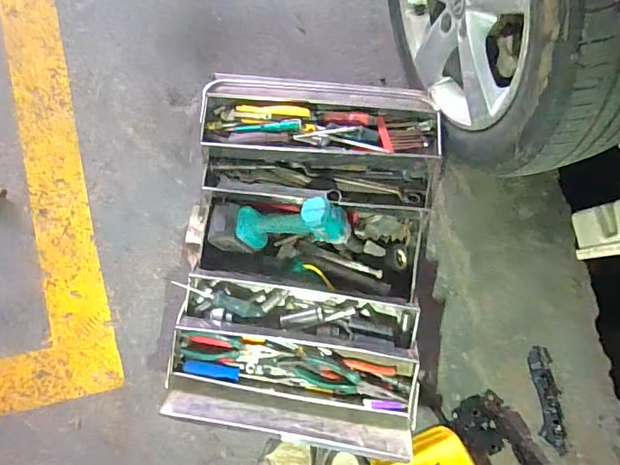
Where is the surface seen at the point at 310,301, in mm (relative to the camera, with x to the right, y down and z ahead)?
(1, 125, 852)

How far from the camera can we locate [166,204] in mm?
999

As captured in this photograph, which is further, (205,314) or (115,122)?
(115,122)

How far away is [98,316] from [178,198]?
303mm

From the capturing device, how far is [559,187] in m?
0.96

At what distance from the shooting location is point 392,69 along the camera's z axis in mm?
1026

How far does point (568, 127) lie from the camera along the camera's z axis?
2.003 ft

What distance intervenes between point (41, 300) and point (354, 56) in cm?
86.3

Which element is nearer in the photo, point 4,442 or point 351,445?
point 351,445

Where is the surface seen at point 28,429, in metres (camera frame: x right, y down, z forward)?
(-0.595, 0.417, 0.952)

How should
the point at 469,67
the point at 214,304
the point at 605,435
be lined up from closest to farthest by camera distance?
the point at 469,67, the point at 214,304, the point at 605,435

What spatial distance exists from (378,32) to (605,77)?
1.892ft

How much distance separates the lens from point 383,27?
1.02 metres

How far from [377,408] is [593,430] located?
464 mm

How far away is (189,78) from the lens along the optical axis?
40.55 inches

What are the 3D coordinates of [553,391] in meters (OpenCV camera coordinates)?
(0.473, 0.311, 0.942)

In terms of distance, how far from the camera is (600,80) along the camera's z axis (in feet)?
1.80

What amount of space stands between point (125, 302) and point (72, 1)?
2.306 feet

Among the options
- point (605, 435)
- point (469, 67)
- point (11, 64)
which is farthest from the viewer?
point (11, 64)

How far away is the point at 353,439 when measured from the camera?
76.4 cm

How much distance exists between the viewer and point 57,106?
1018mm

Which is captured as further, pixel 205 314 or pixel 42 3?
pixel 42 3

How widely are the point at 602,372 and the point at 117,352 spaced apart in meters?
0.98
